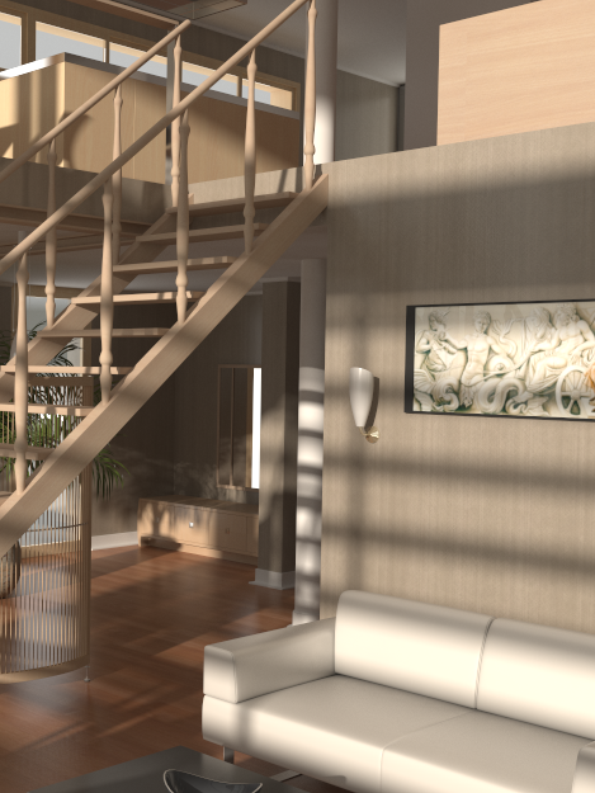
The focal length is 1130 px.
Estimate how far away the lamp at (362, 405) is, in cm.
522.9
